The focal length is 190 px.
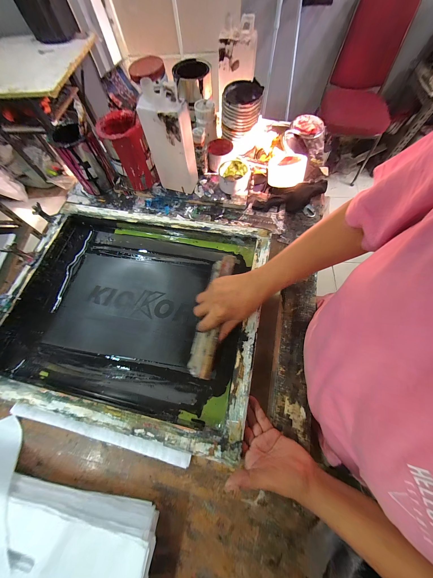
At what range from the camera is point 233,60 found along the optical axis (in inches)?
20.26

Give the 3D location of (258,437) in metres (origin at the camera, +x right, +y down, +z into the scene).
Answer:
(0.074, 0.259, 0.340)

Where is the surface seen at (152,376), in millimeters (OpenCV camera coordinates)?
(-131, 178, 397)

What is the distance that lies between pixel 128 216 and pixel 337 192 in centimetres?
180.6

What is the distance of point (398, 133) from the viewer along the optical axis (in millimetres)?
1409

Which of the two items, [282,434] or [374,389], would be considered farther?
[282,434]

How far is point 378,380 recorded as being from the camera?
19.6cm

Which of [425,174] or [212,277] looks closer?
[425,174]

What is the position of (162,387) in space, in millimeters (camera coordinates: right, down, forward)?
(-108, 197, 389)

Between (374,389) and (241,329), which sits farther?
(241,329)

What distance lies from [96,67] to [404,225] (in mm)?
2228

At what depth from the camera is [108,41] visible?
4.458 feet

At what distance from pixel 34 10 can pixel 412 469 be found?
2296mm

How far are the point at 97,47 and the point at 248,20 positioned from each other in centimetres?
159.5

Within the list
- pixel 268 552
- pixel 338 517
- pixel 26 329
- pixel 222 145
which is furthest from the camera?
pixel 222 145

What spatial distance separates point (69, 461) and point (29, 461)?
0.236 feet

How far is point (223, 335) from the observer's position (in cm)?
35.6

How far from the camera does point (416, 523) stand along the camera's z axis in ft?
0.531

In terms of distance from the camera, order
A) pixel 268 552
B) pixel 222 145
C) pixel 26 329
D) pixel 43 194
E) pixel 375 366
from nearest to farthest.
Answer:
pixel 375 366
pixel 268 552
pixel 26 329
pixel 222 145
pixel 43 194

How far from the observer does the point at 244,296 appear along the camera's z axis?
13.49 inches

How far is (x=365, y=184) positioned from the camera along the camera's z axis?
164.3 cm

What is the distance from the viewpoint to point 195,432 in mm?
323

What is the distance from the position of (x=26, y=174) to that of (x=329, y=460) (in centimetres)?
259.1
